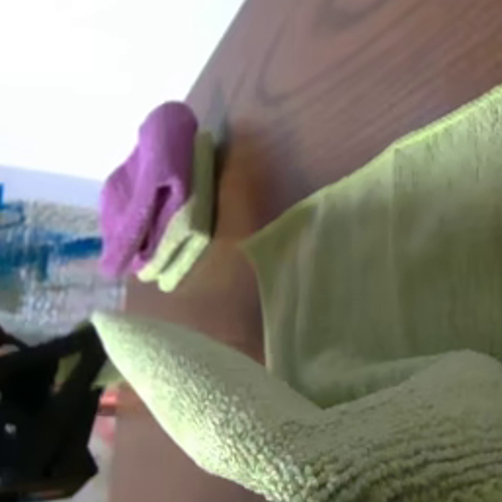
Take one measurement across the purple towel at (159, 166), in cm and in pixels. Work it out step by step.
Physical size: about 15.4 cm
Endpoints: (102, 264), (192, 112)
Apparent size = sqrt((192 - 102)^2 + (264 - 112)^2) = 177 px
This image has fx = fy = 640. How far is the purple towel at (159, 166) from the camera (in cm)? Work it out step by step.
Distance = focal length * physical size / apparent size = 640 * 15.4 / 177 = 55.7 cm
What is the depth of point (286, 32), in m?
0.42
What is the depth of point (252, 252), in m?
0.40
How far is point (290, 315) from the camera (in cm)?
34.7
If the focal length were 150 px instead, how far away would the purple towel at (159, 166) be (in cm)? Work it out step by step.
Distance = focal length * physical size / apparent size = 150 * 15.4 / 177 = 13.1 cm
